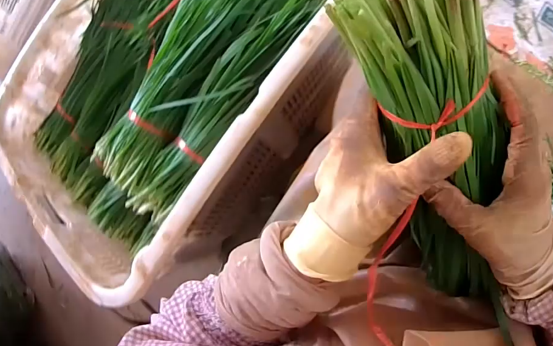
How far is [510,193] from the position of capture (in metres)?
0.214

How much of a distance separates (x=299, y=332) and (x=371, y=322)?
7.1 cm

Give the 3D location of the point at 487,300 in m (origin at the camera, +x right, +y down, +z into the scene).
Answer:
(0.177, 0.120, 0.278)

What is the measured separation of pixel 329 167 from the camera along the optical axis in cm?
24.5

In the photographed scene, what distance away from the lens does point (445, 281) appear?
0.290 metres

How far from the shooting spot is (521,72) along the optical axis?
669mm

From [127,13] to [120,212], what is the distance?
35.1 centimetres

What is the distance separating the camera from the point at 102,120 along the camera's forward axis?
2.004ft

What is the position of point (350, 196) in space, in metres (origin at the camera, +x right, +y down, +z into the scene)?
(0.045, 0.015, 0.227)

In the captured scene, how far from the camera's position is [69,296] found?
0.896 m

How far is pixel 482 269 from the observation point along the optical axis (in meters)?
0.269

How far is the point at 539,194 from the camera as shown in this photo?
0.203 meters

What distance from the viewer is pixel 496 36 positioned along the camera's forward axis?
0.688 metres

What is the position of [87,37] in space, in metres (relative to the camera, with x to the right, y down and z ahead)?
(-0.390, -0.248, 0.643)
